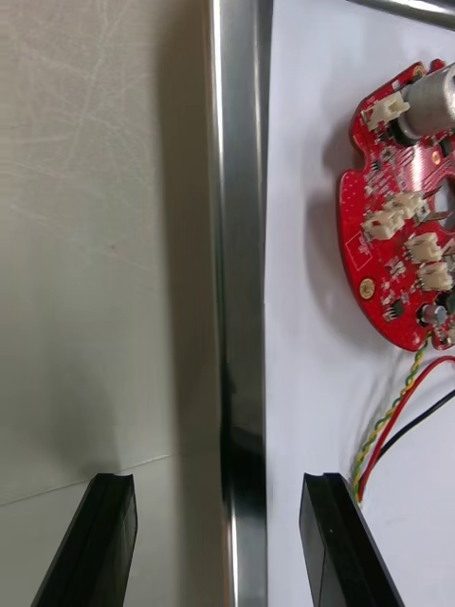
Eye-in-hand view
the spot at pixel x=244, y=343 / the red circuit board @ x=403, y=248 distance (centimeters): 6.2
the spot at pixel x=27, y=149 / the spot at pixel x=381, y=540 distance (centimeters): 18.8
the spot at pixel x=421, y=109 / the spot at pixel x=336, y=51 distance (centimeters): 3.1
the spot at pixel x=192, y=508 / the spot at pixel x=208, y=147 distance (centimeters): 11.4
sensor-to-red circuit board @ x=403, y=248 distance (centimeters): 12.1
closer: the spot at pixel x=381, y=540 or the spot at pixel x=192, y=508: spot at pixel x=192, y=508
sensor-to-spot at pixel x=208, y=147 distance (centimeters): 10.3
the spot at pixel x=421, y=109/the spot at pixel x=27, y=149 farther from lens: spot at pixel x=421, y=109
